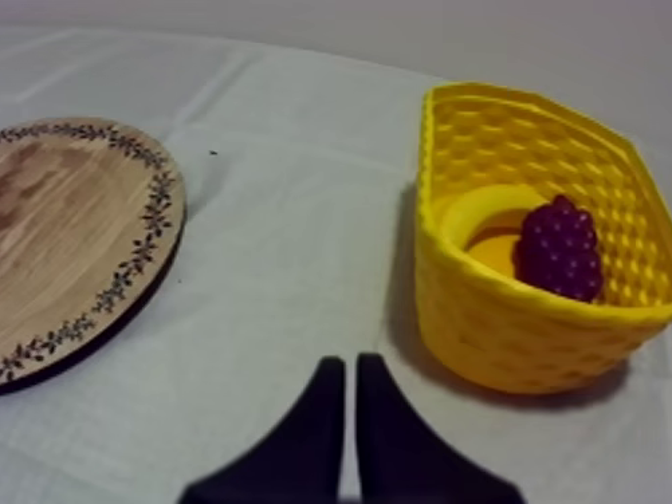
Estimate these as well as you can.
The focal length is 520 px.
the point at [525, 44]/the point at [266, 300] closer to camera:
the point at [266, 300]
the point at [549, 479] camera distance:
26.9 cm
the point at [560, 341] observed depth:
25.2 cm
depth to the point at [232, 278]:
35.5 cm
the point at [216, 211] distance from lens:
40.2 cm
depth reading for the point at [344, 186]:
43.8 cm
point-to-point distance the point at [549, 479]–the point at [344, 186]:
28.0 cm
